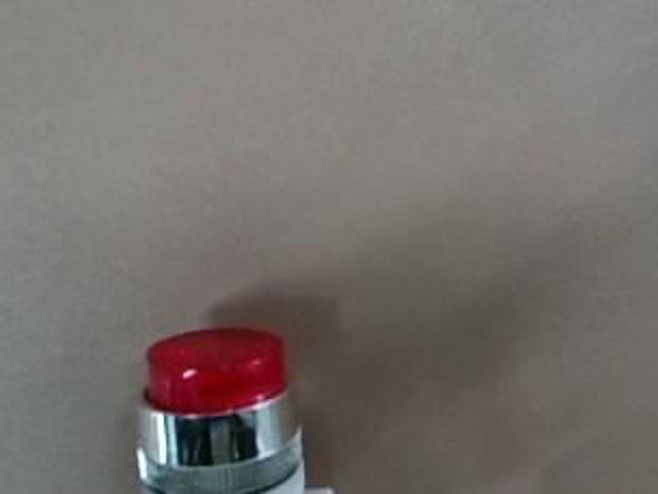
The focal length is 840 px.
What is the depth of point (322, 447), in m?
0.157
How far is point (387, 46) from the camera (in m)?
0.144
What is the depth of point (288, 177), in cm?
14.8
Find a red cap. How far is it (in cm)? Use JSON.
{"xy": [229, 367], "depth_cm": 13.6}
